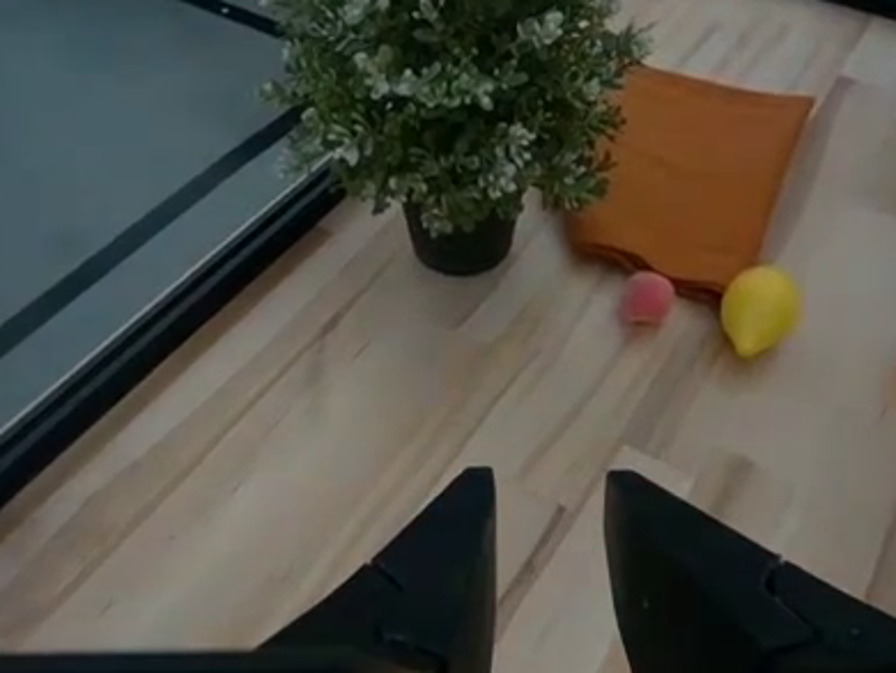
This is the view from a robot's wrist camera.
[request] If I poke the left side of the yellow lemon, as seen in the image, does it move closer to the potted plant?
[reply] no
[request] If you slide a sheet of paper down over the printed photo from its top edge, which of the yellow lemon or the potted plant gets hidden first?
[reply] the potted plant
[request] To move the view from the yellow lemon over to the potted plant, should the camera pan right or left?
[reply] left
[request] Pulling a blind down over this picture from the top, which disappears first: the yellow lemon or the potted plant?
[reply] the potted plant
